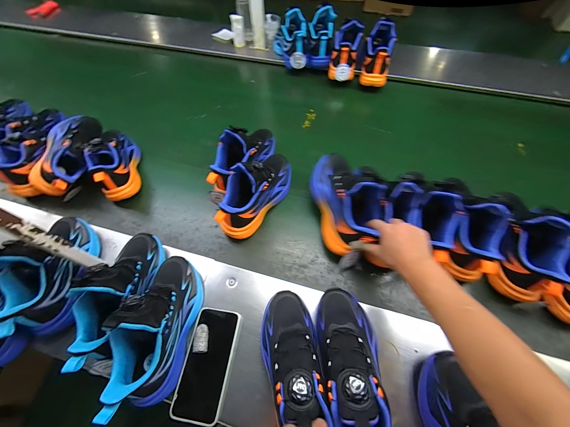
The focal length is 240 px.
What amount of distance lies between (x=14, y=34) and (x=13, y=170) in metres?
0.857

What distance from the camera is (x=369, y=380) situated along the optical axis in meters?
0.313

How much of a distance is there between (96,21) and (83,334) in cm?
164.4

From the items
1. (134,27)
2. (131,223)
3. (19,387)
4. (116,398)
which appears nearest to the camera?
(116,398)

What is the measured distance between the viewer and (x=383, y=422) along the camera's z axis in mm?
289

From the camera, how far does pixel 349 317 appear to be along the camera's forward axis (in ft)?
1.272

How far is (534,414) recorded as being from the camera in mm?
208

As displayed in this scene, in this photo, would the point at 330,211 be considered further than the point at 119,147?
No

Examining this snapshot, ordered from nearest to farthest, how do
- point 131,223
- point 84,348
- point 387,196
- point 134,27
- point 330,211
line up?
1. point 84,348
2. point 387,196
3. point 330,211
4. point 131,223
5. point 134,27

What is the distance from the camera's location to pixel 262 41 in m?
0.939

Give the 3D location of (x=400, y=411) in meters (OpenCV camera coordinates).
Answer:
(0.181, 0.312, 0.383)

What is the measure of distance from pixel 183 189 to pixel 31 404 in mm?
1070

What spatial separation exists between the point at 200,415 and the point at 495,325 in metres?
0.564

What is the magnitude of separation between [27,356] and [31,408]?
20.3 cm

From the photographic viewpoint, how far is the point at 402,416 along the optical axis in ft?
1.250

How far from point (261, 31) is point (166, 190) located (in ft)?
2.345

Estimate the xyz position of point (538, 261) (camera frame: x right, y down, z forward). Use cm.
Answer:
(47.0, 8.8, 45.1)

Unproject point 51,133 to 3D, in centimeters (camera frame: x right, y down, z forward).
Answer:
(-59.1, -20.3, 61.6)

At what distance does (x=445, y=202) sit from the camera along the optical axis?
17.80 inches

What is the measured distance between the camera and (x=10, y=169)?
22.29 inches

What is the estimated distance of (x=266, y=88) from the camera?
990 mm

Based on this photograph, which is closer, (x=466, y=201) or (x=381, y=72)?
(x=466, y=201)

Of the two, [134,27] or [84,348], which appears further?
[134,27]
